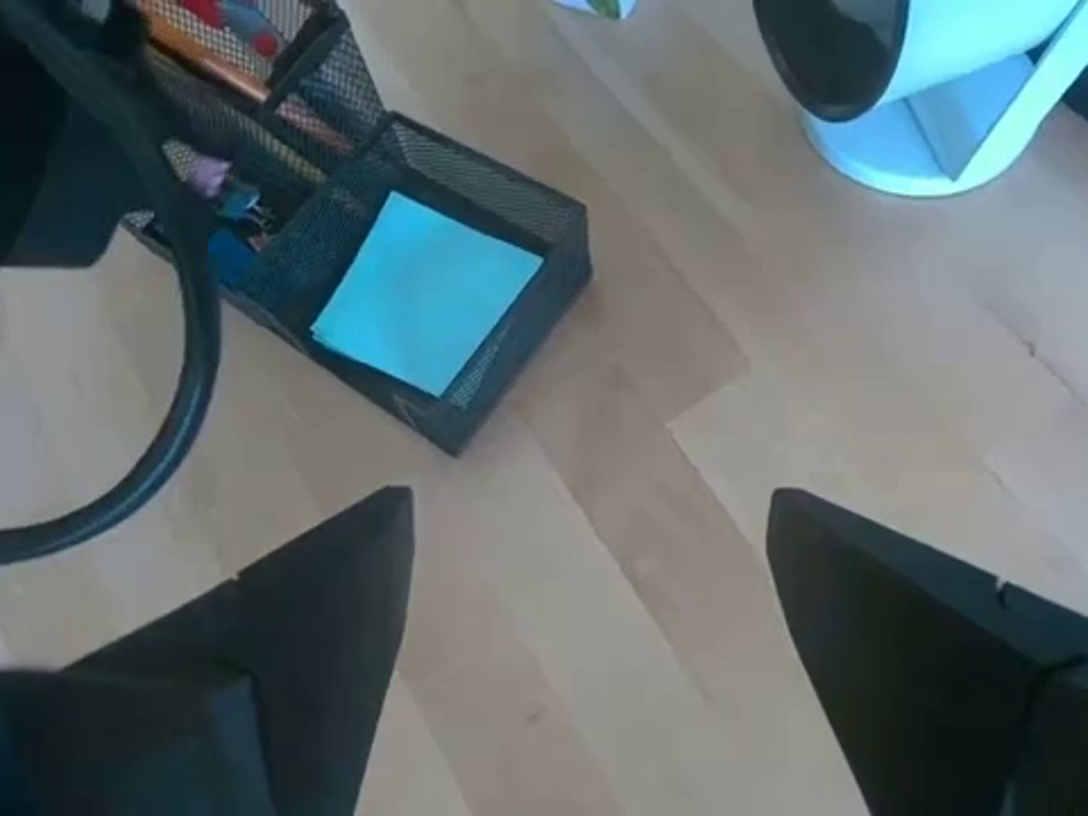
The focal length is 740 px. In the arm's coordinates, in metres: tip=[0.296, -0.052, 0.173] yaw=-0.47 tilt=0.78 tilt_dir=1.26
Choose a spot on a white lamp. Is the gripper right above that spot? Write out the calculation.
White lamp: at (914, 80)
Spot straight below the gripper: (635, 648)
Offset right in the picture: about 0.099 m
Offset up in the picture: about 0.161 m
Picture right, in the arm's axes = (cos(yaw), sin(yaw)) = (cos(-0.47), sin(-0.47)) = (0.892, -0.453)
Picture up, in the arm's axes = (-sin(yaw), cos(yaw)) = (0.453, 0.892)
Move = offset right * picture right + offset up * picture up = 0.099 * (0.892, -0.453) + 0.161 * (0.453, 0.892) = (0.161, 0.099) m
New position = tip + move = (0.296, -0.052) + (0.161, 0.099) = (0.457, 0.047) m
Distance to move = sqrt(0.161^2 + 0.099^2) = 0.189 m
Lined up (within 0.02 m)? 0.189 >= 0.02, so no
